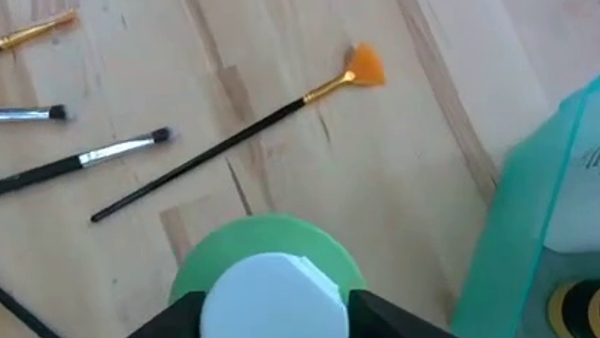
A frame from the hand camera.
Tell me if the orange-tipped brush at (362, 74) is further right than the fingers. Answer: yes
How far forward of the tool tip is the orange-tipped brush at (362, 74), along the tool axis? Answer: 17.3 cm along the approach axis.
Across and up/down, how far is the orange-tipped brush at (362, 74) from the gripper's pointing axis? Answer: It's 5.4 cm right and 4.8 cm up.
